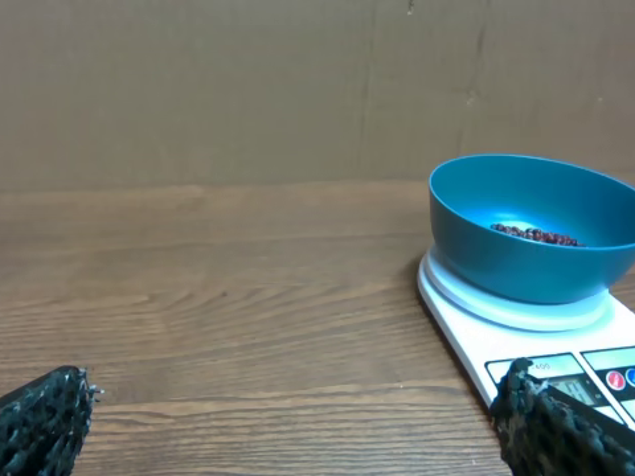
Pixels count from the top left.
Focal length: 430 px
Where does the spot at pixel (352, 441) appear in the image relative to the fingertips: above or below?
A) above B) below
B
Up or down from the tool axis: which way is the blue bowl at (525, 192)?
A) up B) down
B
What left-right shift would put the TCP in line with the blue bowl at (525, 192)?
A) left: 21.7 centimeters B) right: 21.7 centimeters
B
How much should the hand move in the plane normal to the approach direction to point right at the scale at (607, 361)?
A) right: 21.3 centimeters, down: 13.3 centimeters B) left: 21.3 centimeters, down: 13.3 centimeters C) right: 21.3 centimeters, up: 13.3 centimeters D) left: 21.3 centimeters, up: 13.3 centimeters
A
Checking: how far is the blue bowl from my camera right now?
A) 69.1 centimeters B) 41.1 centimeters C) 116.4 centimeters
B
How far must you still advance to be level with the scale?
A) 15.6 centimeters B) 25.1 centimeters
A
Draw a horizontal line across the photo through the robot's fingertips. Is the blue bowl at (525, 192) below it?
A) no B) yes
A
